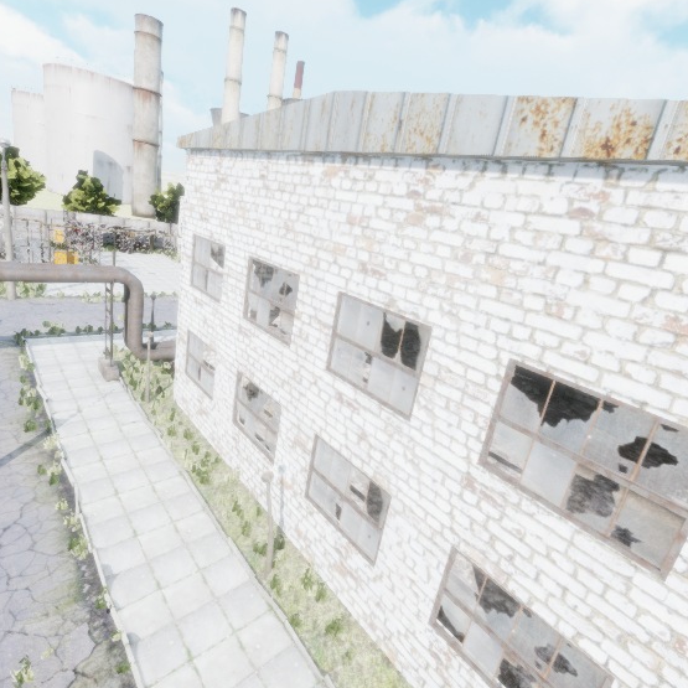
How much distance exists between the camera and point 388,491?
9.06 metres

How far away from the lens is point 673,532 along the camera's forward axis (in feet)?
26.7

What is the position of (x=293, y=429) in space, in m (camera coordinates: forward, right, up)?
(11.70, -1.47, -2.47)

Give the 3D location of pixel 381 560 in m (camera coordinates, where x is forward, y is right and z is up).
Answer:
(9.45, 0.88, -5.06)

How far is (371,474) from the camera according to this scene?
9428 millimetres

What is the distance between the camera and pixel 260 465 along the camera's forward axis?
13309mm

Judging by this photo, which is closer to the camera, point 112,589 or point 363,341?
point 112,589

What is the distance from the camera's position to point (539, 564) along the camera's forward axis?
6.63 meters

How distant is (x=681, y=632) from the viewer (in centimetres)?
530

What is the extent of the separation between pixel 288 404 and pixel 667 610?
29.4ft

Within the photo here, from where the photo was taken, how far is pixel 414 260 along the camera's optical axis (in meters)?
7.92

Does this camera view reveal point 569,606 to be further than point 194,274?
No

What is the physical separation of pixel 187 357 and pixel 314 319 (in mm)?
9260

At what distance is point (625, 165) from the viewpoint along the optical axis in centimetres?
519

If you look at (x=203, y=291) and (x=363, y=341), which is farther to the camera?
(x=363, y=341)

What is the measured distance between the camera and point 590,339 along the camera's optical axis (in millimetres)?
5722

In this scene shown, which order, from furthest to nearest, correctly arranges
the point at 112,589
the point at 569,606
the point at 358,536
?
the point at 358,536 > the point at 112,589 > the point at 569,606

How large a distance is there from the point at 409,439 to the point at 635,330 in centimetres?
462

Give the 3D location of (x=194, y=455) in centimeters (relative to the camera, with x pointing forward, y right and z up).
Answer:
(1538, -569, -421)

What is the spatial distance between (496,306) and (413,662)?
806cm

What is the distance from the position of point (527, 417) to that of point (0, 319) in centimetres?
2941

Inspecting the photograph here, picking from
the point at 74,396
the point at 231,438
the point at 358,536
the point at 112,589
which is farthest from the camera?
the point at 74,396

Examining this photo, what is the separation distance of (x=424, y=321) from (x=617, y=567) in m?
4.85
